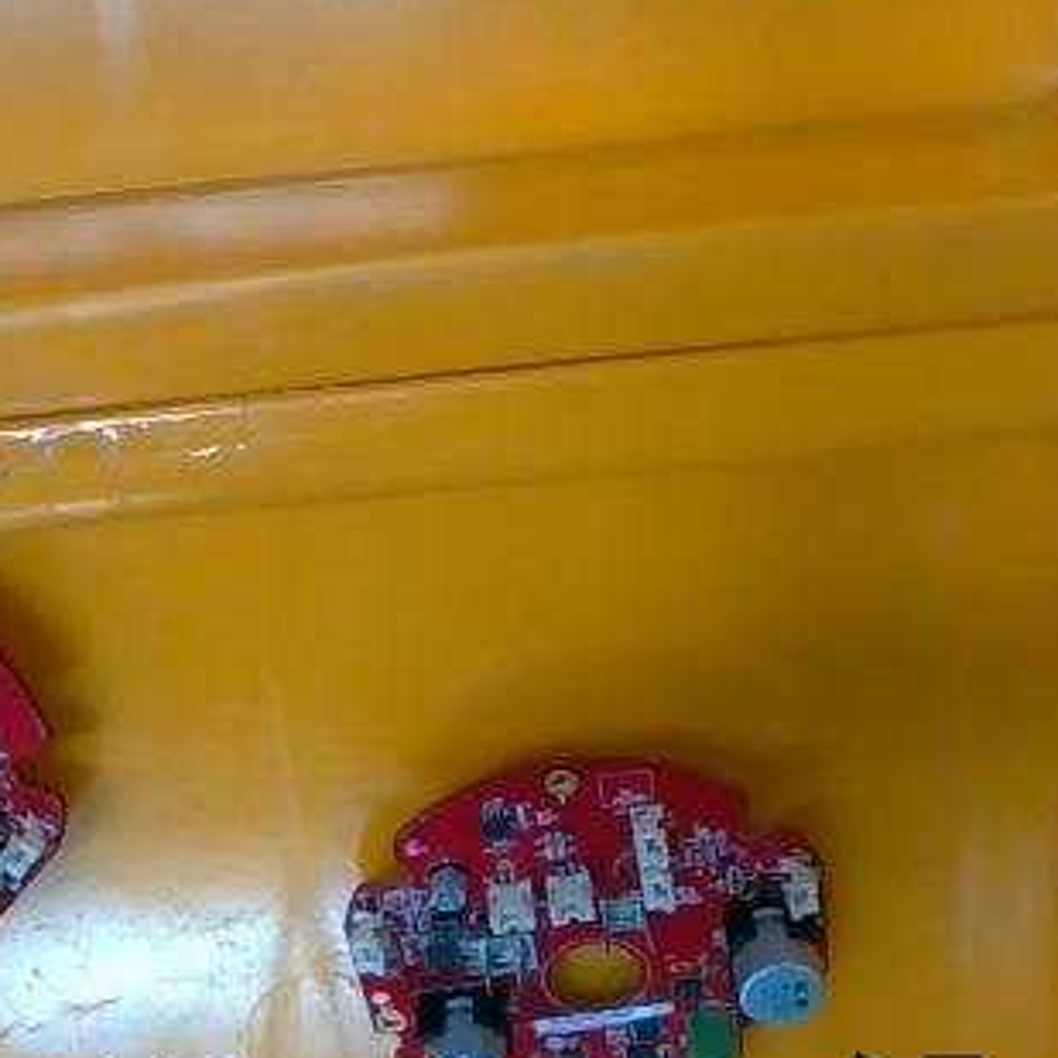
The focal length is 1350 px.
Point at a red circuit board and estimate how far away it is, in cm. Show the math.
Pixel: (665, 871)
Opposite edges: (351, 944), (819, 916)
Apparent size = sqrt((819 - 351)^2 + (944 - 916)^2) = 469 px
Actual size: about 8.8 cm
Distance = focal length * actual size / apparent size = 1350 * 8.8 / 469 = 25.3 cm
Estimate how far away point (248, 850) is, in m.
0.262
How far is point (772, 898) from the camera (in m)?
0.253
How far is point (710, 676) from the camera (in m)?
0.252
